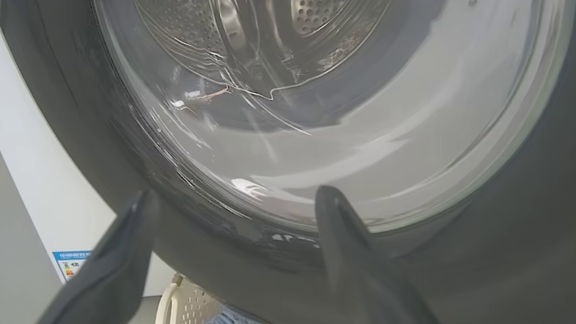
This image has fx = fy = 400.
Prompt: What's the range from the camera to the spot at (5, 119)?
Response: 36.4 centimetres.

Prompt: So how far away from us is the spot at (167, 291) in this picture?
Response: 43.9 centimetres.

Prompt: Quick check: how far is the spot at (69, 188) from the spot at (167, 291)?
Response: 15.8 centimetres.

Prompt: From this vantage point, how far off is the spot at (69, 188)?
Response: 42.7 centimetres.

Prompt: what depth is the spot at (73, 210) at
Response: 44.9 centimetres.

